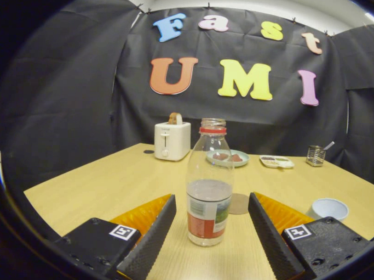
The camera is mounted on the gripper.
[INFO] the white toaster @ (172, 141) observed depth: 61.4 centimeters.
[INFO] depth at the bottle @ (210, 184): 16.6 centimeters.
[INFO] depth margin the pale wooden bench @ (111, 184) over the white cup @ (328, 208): 24.9 centimeters.
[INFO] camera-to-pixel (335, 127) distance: 74.8 centimeters.
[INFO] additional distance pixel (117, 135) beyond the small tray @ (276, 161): 34.3 centimeters.
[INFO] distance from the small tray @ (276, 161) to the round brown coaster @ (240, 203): 42.2 centimeters.
